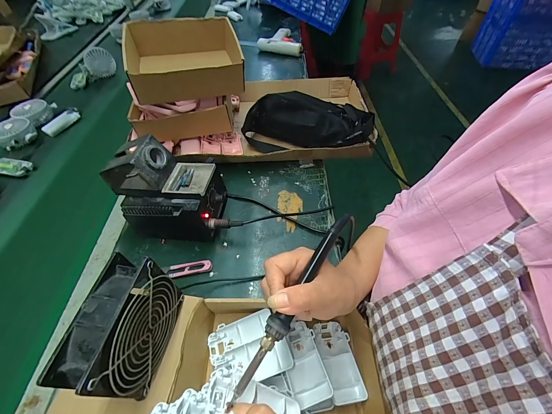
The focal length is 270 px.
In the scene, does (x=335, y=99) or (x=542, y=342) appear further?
(x=335, y=99)

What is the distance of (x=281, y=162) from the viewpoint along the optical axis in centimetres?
61.4

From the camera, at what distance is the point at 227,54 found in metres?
0.63

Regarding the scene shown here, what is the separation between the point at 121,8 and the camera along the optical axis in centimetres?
150.5

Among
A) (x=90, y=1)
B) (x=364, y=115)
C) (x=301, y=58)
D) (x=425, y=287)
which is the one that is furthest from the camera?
(x=90, y=1)

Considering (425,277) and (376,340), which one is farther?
(376,340)

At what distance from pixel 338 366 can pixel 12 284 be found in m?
0.57

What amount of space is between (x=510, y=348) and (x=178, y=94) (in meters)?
0.59

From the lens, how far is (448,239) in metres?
0.24

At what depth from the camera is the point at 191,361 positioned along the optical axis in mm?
322

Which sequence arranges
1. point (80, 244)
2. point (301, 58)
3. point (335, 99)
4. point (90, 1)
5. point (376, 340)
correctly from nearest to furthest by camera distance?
point (376, 340)
point (80, 244)
point (335, 99)
point (301, 58)
point (90, 1)

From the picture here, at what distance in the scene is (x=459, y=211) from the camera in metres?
0.23

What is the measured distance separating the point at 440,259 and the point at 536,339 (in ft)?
0.29

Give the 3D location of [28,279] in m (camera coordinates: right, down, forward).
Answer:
(-0.446, 0.130, 0.481)

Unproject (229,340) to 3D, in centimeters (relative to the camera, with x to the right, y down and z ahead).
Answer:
(-6.4, 18.6, 37.1)

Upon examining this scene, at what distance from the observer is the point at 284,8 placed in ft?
4.36

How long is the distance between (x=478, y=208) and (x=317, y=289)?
6.01 inches

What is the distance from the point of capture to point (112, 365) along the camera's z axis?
0.771 ft

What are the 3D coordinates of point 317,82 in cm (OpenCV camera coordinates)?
(11.6, -35.3, 75.6)

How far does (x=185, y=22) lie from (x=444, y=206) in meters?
0.63

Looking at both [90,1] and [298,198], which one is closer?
[298,198]

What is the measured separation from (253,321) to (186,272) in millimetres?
145

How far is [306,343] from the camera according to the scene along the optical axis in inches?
13.71
